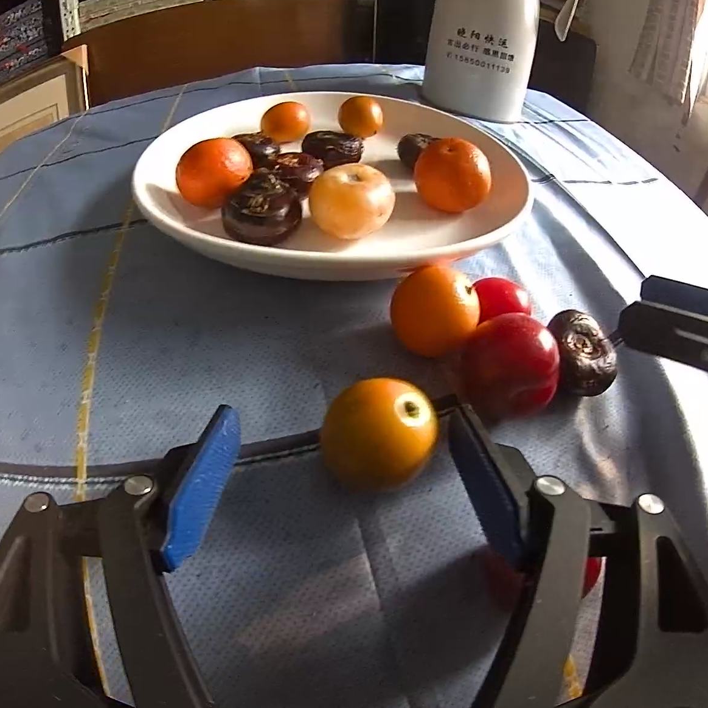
The real width of the small orange kumquat is roughly 3.7cm.
Of the two, the small orange kumquat and the white thermos jug, the one nearest the camera is the small orange kumquat.
The Euclidean distance from the dark chestnut seen at (586, 350) to the small orange kumquat seen at (379, 431) measures 10.6cm.
